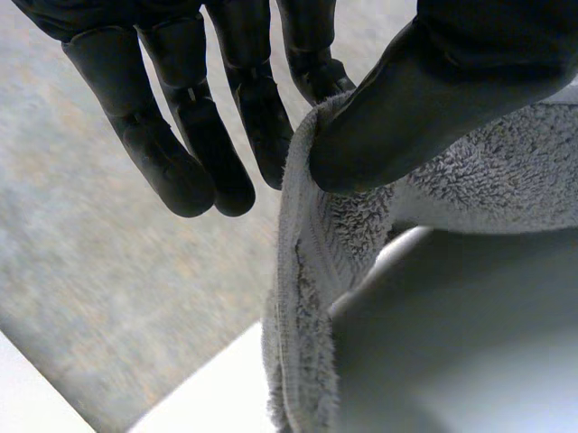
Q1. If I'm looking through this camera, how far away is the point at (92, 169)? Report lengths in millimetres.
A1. roughly 550 mm

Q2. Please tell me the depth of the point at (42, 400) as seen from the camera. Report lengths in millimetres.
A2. roughly 492 mm

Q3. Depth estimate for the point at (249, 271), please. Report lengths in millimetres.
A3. roughly 607 mm

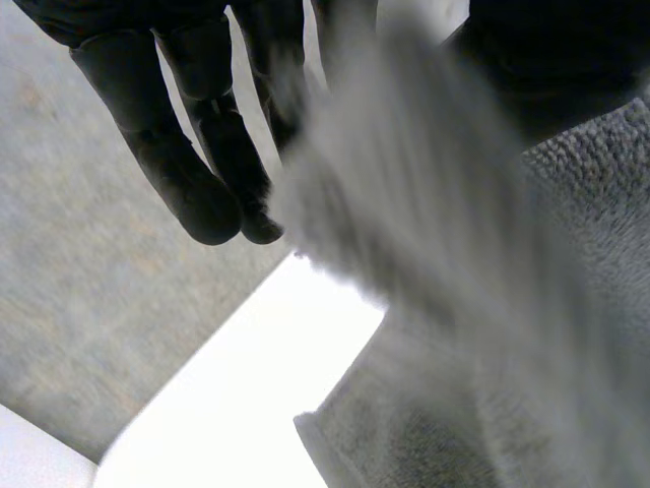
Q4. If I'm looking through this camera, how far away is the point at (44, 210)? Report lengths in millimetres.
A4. roughly 543 mm

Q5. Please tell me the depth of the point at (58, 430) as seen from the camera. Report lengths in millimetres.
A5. roughly 567 mm

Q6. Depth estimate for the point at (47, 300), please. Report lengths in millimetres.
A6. roughly 551 mm

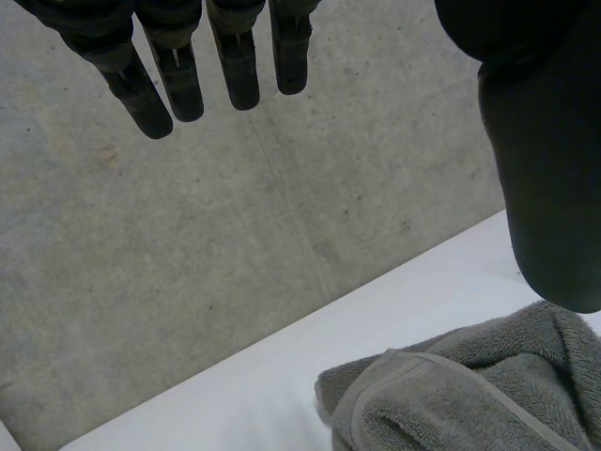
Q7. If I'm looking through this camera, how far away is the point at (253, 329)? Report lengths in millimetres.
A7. roughly 696 mm

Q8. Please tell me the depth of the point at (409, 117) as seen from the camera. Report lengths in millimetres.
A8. roughly 752 mm

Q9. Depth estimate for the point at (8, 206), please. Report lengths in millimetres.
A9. roughly 563 mm

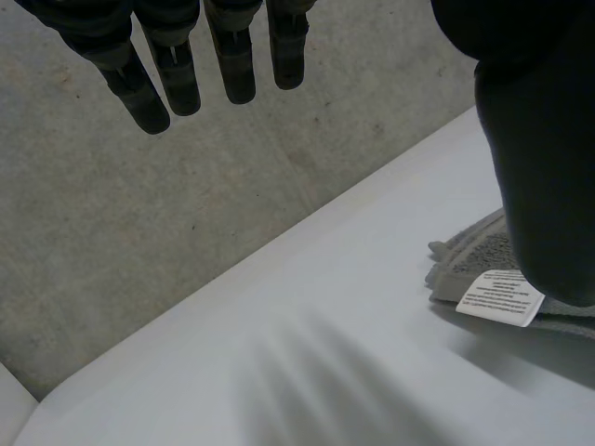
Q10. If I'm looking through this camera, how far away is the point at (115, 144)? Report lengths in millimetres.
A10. roughly 602 mm

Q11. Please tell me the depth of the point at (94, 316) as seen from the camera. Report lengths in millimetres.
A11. roughly 614 mm

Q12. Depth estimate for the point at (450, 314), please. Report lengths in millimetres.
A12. roughly 250 mm

